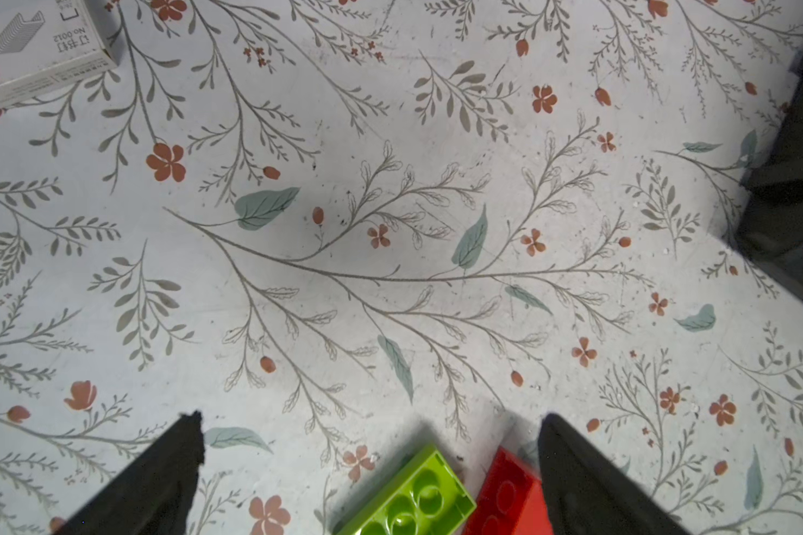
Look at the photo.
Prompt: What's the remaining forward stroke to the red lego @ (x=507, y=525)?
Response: About 0.025 meters.

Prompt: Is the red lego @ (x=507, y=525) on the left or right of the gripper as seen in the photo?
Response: Right.

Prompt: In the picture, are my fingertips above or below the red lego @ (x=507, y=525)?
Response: Above.

